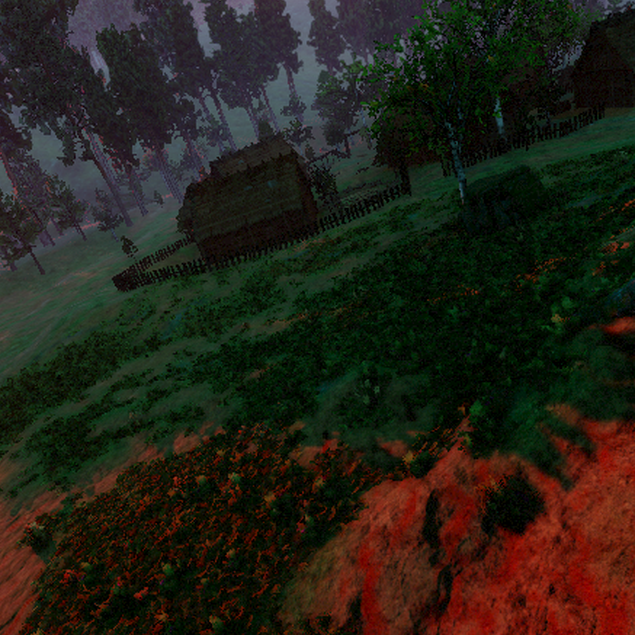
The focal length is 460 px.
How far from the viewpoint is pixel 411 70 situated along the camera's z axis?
22335 millimetres

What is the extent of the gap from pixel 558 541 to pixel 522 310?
7.60 m

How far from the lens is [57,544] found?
1320 cm

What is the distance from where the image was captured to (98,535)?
12439mm

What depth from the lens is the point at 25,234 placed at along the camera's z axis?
6577cm

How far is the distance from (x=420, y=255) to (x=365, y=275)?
3.16 m

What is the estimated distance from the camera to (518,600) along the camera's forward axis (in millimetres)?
5554

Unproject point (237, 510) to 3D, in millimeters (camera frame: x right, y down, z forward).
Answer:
(-1801, 4272, 10186)

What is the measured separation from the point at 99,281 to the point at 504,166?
46.8 m

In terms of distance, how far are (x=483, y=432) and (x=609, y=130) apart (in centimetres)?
4504

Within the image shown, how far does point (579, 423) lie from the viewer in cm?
645

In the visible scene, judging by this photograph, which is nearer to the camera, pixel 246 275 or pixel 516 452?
pixel 516 452

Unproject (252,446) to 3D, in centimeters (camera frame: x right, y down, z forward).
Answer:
(-194, 374, 1335)

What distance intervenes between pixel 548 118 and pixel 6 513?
57.7m

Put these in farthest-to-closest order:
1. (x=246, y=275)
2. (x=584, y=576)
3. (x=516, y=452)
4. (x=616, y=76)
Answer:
(x=616, y=76) → (x=246, y=275) → (x=516, y=452) → (x=584, y=576)

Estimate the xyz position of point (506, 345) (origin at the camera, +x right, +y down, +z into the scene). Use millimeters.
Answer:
(4166, 611, 10752)

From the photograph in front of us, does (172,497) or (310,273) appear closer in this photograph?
(172,497)

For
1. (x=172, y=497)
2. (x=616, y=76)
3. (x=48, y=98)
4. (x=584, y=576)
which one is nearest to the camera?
(x=584, y=576)

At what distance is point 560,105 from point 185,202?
1779 inches

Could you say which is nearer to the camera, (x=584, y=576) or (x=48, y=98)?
(x=584, y=576)

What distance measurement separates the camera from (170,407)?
64.4 feet

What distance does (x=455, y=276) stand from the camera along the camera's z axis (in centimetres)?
1792

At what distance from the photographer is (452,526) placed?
6800 mm
